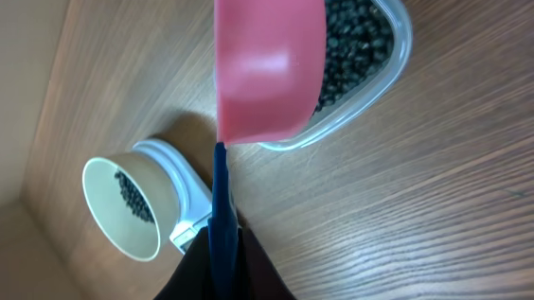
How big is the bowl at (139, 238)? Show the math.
Actual span ≈ 16.0 cm
Opposite edges: (116, 155), (153, 258)
Apparent span = √((153 - 116)² + (258 - 155)²) = 109 px
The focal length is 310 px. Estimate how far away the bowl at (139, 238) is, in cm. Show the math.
Depth = focal length · actual span / apparent span = 310 · 16.0 / 109 = 45.5 cm
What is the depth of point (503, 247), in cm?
27.3
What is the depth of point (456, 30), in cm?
23.9
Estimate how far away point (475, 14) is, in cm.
22.9
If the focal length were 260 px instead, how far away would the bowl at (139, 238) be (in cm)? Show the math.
Depth = focal length · actual span / apparent span = 260 · 16.0 / 109 = 38.2 cm
